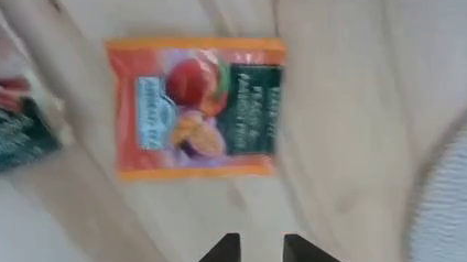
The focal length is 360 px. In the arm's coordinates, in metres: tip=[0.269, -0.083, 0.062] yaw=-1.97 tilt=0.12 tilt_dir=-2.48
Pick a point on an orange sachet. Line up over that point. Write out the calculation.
Orange sachet: pixel (195, 107)
Where the gripper would land: (234, 161)
Offset right in the image ~ -0.018 m
Offset up in the image ~ 0.027 m
Image right, in the arm's axes = (cos(yaw), sin(yaw)) = (cos(-1.97), sin(-1.97)) = (-0.389, -0.921)
Image up, in the arm's axes = (-sin(yaw), cos(yaw)) = (0.921, -0.389)
Move = offset right * image right + offset up * image up = -0.018 * (-0.389, -0.921) + 0.027 * (0.921, -0.389) = (0.032, 0.006) m
Goal = tip + move = (0.269, -0.083) + (0.032, 0.006) = (0.301, -0.077) m
Distance to move = sqrt(0.032**2 + 0.006**2) = 0.033 m
Already lined up (within 0.02 m)? 0.033 >= 0.02, so no
